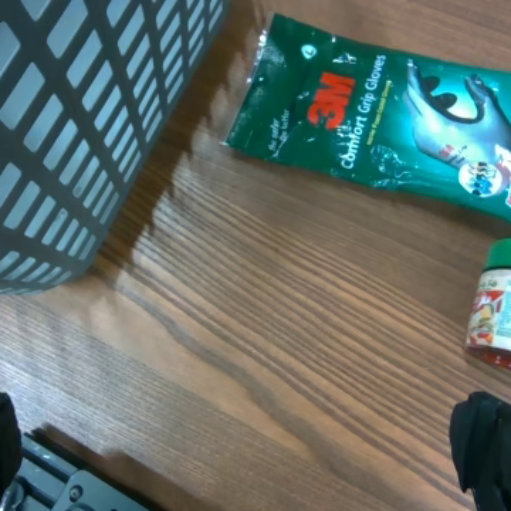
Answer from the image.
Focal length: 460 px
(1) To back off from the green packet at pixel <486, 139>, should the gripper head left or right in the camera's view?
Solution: left
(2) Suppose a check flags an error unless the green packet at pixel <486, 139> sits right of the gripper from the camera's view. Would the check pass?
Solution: yes
